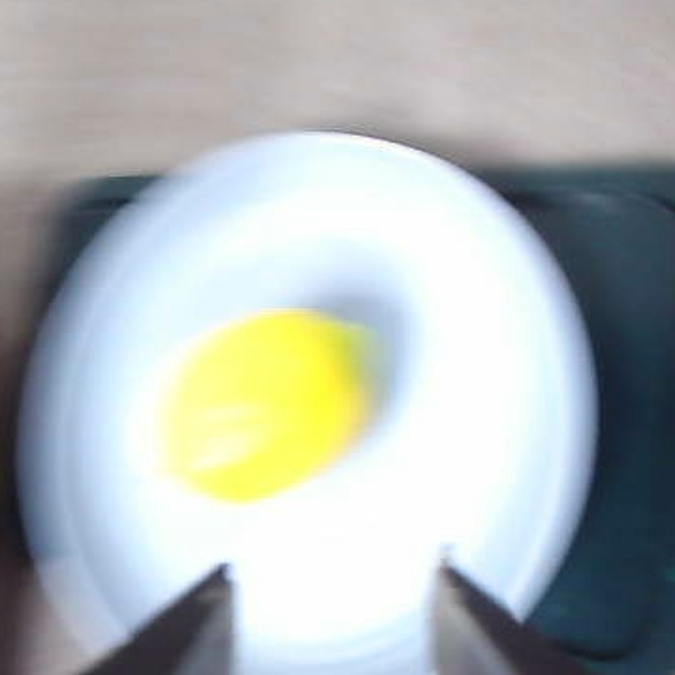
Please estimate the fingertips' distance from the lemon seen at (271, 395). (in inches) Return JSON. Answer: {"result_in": 5.1}
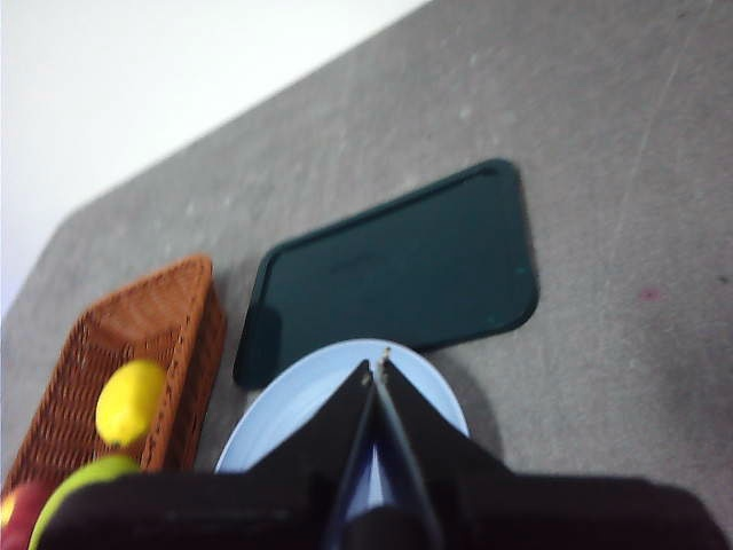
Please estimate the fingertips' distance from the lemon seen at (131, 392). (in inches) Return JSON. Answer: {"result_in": 14.6}
